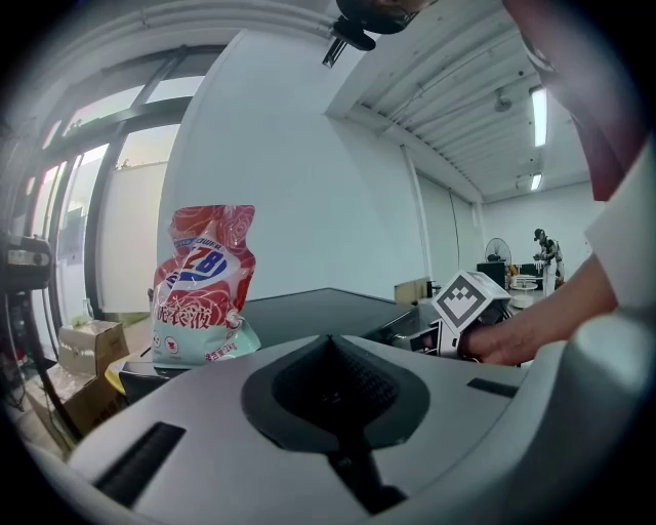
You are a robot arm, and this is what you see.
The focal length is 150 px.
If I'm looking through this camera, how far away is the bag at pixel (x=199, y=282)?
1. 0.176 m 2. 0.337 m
1. 0.176 m
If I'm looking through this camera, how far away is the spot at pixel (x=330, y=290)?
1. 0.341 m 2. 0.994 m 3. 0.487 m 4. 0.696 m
4. 0.696 m
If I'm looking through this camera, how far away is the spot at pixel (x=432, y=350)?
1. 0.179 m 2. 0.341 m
1. 0.179 m
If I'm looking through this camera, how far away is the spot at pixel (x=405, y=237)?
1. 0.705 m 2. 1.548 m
2. 1.548 m
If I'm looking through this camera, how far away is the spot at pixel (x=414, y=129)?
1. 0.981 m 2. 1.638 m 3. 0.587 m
2. 1.638 m
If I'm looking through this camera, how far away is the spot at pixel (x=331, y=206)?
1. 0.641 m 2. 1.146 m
2. 1.146 m
